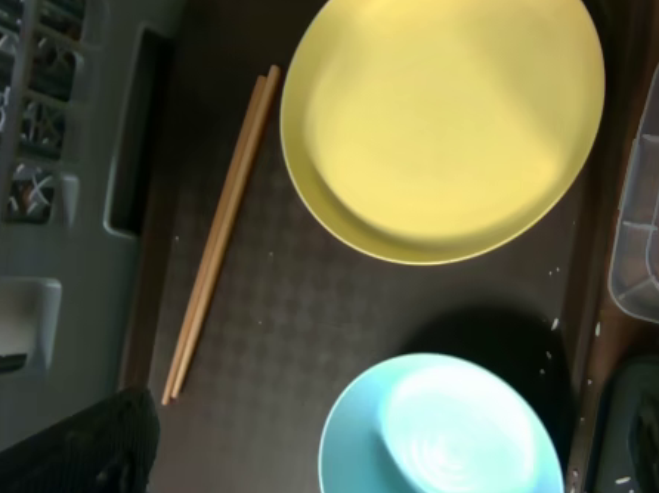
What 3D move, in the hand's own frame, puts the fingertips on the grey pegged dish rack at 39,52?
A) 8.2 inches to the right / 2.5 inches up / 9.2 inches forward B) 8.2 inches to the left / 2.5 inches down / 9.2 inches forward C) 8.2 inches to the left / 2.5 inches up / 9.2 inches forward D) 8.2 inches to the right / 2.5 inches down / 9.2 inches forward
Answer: C)
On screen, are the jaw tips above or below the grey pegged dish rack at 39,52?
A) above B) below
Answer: B)
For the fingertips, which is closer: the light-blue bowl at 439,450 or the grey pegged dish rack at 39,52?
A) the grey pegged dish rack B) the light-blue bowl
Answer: B)
